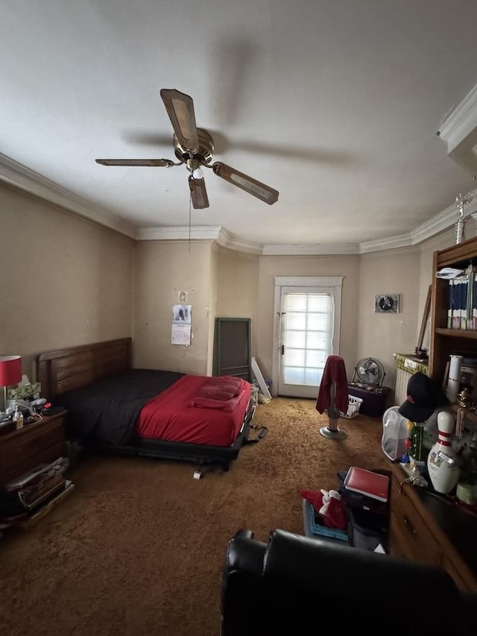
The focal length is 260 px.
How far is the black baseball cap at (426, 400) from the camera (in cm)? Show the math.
Edges: (435, 381), (408, 420)
Real size ≈ 24.5 cm
Size in pixels = √((435 − 408)² + (420 − 381)²) = 47 px
Depth = focal length × real size ÷ size in pixels = 260 × 24.5 ÷ 47 = 135.5 cm
